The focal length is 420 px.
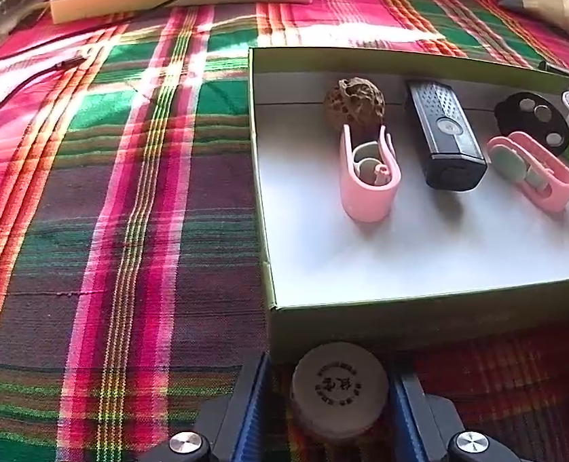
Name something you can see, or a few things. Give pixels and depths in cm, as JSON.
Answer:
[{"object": "plaid worktop", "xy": [55, 271], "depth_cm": 15.1}, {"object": "round white tin", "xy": [340, 387], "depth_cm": 11.1}, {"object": "box", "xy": [462, 322], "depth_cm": 11.9}]

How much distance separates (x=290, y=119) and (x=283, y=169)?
1.53 inches

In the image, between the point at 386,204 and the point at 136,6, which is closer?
the point at 386,204

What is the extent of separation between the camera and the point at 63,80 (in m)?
0.25

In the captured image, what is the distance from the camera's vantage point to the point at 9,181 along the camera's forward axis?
0.605 ft

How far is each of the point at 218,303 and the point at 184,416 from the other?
4.2 centimetres

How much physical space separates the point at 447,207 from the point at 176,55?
0.674ft

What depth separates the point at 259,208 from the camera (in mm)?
122

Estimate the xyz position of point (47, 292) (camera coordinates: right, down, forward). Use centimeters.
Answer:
(-9.4, 2.2, 14.4)

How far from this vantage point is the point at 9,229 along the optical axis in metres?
0.17

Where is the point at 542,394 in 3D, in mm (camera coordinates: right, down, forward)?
(91, 58, 120)

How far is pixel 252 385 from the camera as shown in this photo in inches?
4.08

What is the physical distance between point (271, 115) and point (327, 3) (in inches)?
8.35

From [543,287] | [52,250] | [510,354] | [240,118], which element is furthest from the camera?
[240,118]

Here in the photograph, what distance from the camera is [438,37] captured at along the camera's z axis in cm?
31.5

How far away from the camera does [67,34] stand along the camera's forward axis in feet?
1.01

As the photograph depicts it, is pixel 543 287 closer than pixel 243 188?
Yes

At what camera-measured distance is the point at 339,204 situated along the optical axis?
17.3cm
